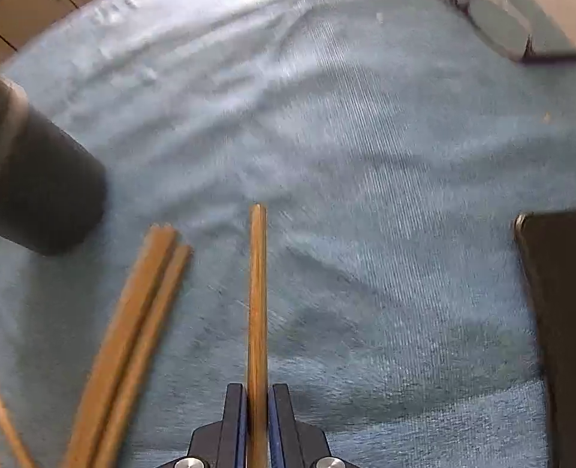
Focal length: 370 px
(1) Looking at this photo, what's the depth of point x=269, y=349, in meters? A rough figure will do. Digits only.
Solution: 0.15
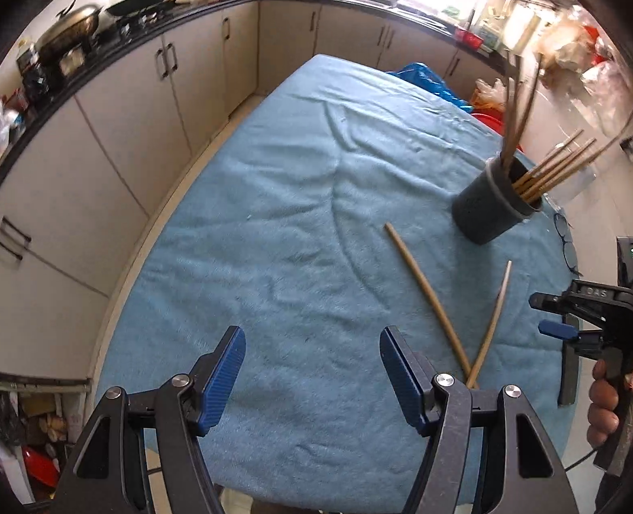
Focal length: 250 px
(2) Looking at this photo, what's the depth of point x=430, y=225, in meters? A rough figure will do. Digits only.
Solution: 0.27
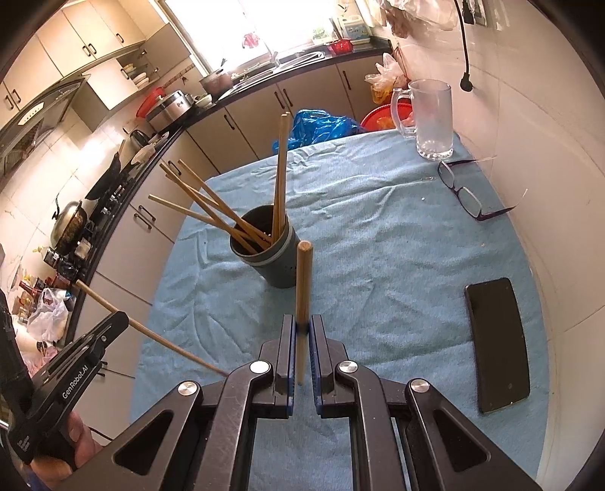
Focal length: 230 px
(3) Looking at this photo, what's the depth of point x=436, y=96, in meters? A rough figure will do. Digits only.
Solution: 0.26
